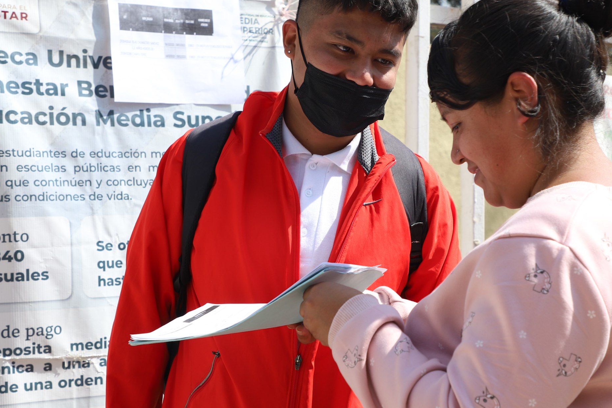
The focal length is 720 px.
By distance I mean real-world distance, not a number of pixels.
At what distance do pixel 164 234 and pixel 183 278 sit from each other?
0.13 meters

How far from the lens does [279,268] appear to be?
6.08ft

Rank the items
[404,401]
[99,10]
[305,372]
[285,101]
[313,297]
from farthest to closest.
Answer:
[99,10] → [285,101] → [305,372] → [313,297] → [404,401]

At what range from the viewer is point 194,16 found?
275cm

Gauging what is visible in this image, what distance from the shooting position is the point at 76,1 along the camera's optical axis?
259 centimetres

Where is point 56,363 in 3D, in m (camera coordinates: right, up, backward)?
(-0.90, -0.58, -2.61)

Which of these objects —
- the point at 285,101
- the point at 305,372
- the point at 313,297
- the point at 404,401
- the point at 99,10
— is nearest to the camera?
the point at 404,401

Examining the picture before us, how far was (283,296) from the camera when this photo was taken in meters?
1.28

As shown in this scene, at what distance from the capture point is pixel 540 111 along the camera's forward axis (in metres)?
1.18

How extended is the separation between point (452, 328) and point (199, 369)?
0.91 m

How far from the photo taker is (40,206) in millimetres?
2569

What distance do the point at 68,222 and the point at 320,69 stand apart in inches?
46.3

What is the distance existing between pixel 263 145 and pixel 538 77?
38.0 inches

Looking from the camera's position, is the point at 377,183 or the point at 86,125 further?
the point at 86,125

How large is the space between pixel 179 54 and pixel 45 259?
906 millimetres

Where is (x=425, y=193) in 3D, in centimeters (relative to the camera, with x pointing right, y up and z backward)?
(34, 3, -206)

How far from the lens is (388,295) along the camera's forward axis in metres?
1.36

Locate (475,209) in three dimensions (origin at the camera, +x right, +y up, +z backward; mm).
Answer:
(797, -24, -3370)

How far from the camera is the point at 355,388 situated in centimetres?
114

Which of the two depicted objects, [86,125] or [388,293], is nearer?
[388,293]

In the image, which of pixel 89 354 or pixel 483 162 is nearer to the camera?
pixel 483 162

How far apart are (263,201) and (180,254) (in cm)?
27

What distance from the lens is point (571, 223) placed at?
3.40ft
